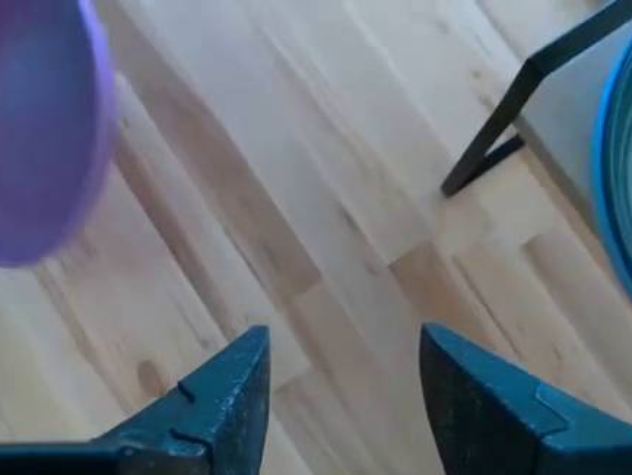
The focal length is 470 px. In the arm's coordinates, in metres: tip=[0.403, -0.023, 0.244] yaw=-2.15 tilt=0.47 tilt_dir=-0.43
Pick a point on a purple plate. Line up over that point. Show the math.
Purple plate: pixel (18, 72)
Spot straight below the gripper: (343, 324)
Error right in the picture ≈ -0.204 m
Error up in the picture ≈ 0.156 m
Picture right, in the arm's axes = (cos(yaw), sin(yaw)) = (cos(-2.15), sin(-2.15)) = (-0.547, -0.837)
Picture up, in the arm's axes = (-sin(yaw), cos(yaw)) = (0.837, -0.547)
Move = error right · picture right + error up · picture up = -0.204 · (-0.547, -0.837) + 0.156 · (0.837, -0.547) = (0.242, 0.085) m
New position = tip + move = (0.403, -0.023) + (0.242, 0.085) = (0.645, 0.062) m
Length of the move = √(0.242² + 0.085²) = 0.256 m
Lined up to begin with (within 0.02 m)? 0.256 ≥ 0.02, so no
